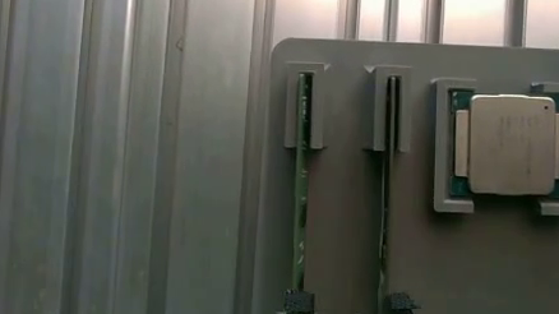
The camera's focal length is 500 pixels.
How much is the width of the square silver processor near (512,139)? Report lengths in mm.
38 millimetres.

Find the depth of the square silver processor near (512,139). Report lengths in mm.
216 millimetres.

